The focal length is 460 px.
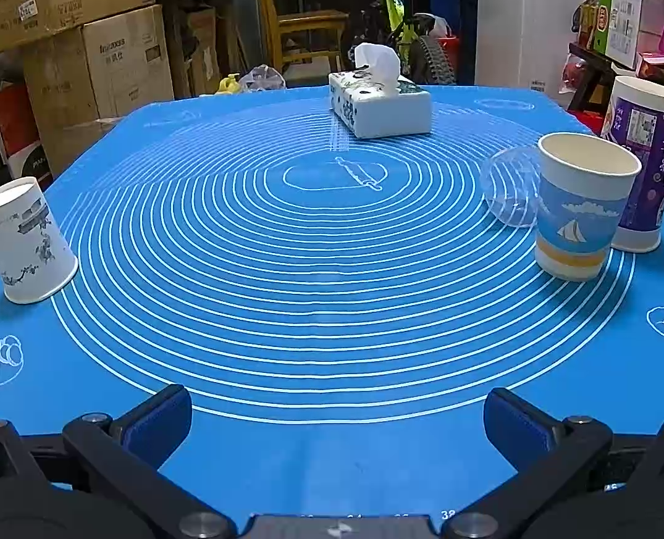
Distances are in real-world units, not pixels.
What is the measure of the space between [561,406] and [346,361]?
0.117 m

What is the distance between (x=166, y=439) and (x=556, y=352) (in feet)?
0.692

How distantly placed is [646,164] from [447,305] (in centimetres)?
18.6

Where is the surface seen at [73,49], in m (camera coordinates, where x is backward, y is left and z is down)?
(-0.890, 0.618, -0.527)

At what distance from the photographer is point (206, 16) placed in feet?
5.166

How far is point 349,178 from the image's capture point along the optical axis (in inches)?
16.67

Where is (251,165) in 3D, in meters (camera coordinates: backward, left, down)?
(-0.465, 0.083, -0.107)

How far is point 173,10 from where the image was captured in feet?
4.017

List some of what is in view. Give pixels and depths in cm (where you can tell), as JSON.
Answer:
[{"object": "white cup", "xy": [24, 242], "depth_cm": 27.9}, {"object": "tissue box", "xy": [380, 102], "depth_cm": 47.8}, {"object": "clear cup", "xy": [513, 186]}]

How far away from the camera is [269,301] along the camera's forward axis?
0.289 metres

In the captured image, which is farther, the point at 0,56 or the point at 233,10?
the point at 233,10

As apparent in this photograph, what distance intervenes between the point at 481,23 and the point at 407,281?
6.450ft

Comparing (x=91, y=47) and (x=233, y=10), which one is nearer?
(x=91, y=47)

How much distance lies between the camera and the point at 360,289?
0.961 ft

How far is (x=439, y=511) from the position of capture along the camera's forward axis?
171mm

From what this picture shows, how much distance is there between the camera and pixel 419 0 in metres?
2.336

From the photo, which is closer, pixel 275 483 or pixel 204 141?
pixel 275 483

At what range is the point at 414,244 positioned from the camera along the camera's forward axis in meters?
0.331
